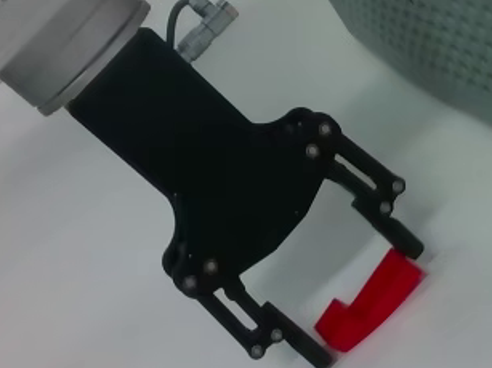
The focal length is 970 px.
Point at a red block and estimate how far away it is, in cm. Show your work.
Location: (372, 301)
Edges: (324, 342), (413, 262)
Size in the image = √((413 - 324)² + (342 - 262)²) = 120 px
Real size ≈ 5.0 cm
Distance from the camera = focal length × real size / size in the image = 970 × 5.0 / 120 = 40.4 cm
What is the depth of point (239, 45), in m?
0.66
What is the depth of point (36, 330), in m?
0.53
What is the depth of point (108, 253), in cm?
55.5
